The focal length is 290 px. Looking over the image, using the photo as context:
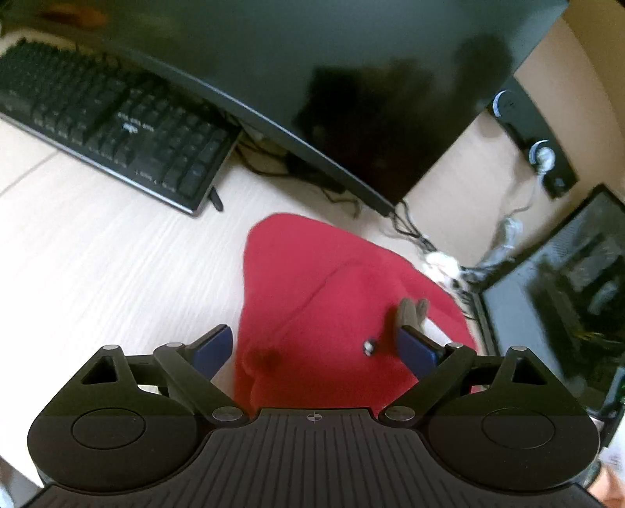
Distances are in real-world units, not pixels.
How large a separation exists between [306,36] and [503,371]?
31.7 cm

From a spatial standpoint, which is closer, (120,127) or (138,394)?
(138,394)

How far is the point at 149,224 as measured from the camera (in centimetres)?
25.1

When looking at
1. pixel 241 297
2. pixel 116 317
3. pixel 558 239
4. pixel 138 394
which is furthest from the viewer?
pixel 558 239

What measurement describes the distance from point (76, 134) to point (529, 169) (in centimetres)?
77.4

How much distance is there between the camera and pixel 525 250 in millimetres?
570

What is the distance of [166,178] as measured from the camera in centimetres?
25.9

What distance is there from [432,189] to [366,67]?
0.361m

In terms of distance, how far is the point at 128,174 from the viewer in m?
0.237

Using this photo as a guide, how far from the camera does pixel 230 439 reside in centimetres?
5.3

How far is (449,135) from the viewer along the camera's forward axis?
0.279 meters

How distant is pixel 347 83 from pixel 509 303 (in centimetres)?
56.4

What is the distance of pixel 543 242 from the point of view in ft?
1.671

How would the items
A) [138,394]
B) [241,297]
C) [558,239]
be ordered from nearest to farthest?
1. [138,394]
2. [241,297]
3. [558,239]

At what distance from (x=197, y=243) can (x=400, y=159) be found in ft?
0.776

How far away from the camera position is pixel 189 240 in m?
0.271

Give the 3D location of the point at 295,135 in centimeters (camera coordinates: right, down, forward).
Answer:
(-1.4, -13.9, 29.8)

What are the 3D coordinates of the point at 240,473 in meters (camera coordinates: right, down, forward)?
(-0.013, 0.039, 0.044)

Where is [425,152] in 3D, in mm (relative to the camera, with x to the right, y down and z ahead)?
(132, -124, 295)

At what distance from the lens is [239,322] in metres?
0.252

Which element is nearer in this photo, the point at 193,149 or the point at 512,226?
the point at 193,149

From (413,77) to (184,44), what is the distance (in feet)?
0.816

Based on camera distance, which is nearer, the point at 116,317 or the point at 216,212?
the point at 116,317
